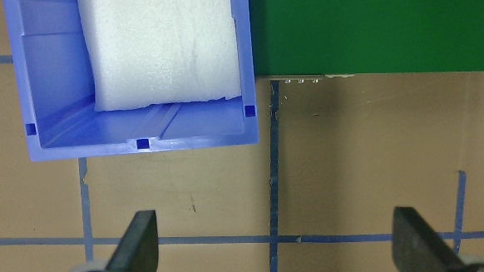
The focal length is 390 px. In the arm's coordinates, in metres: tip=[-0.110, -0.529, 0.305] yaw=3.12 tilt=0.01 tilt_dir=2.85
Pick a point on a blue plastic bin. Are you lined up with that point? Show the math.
Blue plastic bin: at (65, 128)
Going straight down, the gripper lands at: (255, 123)
Offset right in the picture ≈ -0.181 m
Offset up in the picture ≈ -0.011 m
Picture right, in the arm's axes = (cos(yaw), sin(yaw)) = (cos(3.12), sin(3.12)) = (-1.000, 0.022)
Picture up, in the arm's axes = (-sin(yaw), cos(yaw)) = (-0.022, -1.000)
Move = offset right × picture right + offset up × picture up = -0.181 × (-1.000, 0.022) + (-0.011) × (-0.022, -1.000) = (0.181, 0.007) m
Target = tip + move = (-0.110, -0.529) + (0.181, 0.007) = (0.071, -0.522) m
Length of the move = √(0.181² + 0.007²) = 0.181 m
Lined up (within 0.02 m)? 0.181 ≥ 0.02, so no
